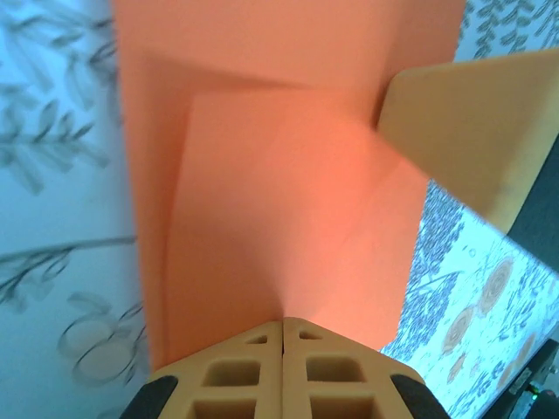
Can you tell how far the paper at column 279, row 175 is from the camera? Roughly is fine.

I'd say 3 inches.

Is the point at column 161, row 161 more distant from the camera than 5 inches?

No

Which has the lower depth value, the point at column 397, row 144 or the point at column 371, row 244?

The point at column 397, row 144, it seems.

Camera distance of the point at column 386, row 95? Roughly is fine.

The depth is 3 inches.

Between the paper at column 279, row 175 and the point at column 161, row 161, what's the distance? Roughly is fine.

I get 1 inch.

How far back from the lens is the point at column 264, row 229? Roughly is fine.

Close to 3 inches.

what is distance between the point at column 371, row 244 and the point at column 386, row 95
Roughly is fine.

They're about 2 inches apart.

